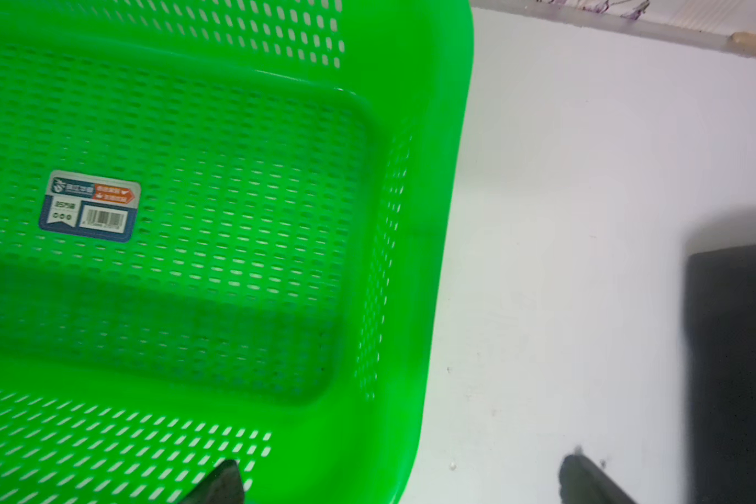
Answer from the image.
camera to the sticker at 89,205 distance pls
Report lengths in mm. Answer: 222 millimeters
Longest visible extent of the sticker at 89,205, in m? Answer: 0.054 meters
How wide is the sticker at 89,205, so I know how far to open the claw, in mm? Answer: 34 millimeters
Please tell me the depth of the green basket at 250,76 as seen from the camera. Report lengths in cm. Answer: 23.2 centimeters
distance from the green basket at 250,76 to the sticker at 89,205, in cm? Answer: 12.1 centimeters
